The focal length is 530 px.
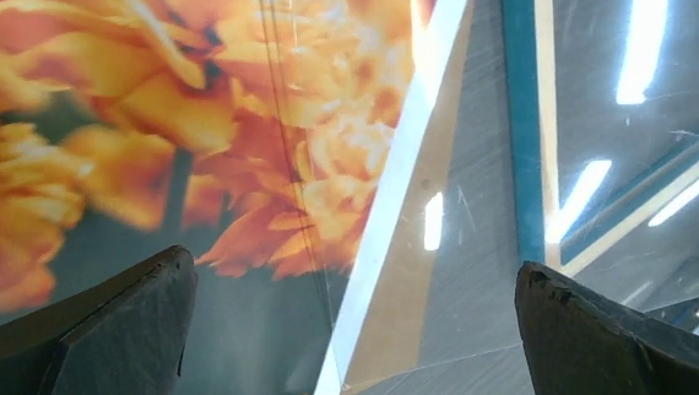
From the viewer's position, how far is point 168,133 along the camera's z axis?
16.9 cm

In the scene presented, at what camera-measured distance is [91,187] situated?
162mm

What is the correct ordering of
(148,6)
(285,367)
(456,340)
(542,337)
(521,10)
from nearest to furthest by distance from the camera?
(542,337), (148,6), (285,367), (521,10), (456,340)

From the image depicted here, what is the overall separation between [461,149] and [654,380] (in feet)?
0.689

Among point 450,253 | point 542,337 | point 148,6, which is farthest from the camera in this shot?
point 450,253

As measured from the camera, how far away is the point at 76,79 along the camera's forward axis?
0.149 meters

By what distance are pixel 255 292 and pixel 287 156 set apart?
0.058m

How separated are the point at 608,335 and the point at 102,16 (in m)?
0.146

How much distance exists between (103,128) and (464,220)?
199 mm

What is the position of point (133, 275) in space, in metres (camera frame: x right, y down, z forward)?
(-0.050, 0.018, 0.123)

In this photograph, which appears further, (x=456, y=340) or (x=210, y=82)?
(x=456, y=340)

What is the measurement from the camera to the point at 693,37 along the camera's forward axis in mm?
396

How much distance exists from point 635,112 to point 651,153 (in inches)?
2.03

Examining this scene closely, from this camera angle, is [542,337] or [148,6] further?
[148,6]

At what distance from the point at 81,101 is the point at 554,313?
13.7 cm

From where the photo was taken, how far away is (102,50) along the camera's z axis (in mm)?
150

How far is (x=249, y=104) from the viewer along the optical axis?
18.1cm

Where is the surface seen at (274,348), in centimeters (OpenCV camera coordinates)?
(-3.3, 6.6, 23.2)

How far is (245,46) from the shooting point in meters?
0.172

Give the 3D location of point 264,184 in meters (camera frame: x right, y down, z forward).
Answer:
(-0.031, -0.005, 0.197)

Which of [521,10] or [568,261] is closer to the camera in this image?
[521,10]

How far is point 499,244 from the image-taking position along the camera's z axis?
1.062 ft

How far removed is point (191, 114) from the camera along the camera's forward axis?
0.171m
